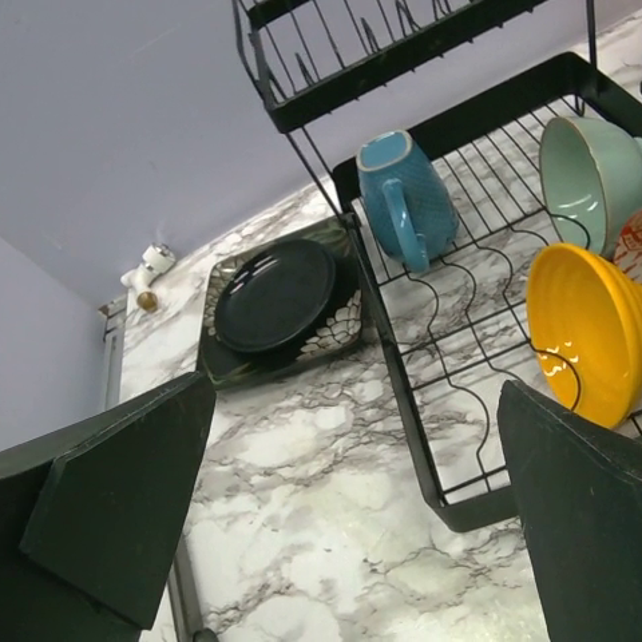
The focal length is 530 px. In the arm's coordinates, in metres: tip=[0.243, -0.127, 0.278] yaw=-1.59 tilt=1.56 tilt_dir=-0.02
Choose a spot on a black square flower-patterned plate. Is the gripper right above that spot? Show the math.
Black square flower-patterned plate: at (335, 333)
Going straight down, the gripper lands at: (511, 594)
Gap right in the image ≈ -0.127 m
Gap up in the image ≈ 0.244 m
Image right, in the arm's axes = (cos(yaw), sin(yaw)) = (cos(-1.59), sin(-1.59)) = (-0.019, -1.000)
Image up, in the arm's axes = (-sin(yaw), cos(yaw)) = (1.000, -0.019)
Move = gap right × image right + gap up × image up = -0.127 × (-0.019, -1.000) + 0.244 × (1.000, -0.019) = (0.246, 0.122) m
New position = tip + move = (0.243, -0.127) + (0.246, 0.122) = (0.489, -0.005) m
Distance to move = √(0.246² + 0.122²) = 0.275 m
Lined up (within 0.02 m)? 0.275 ≥ 0.02, so no
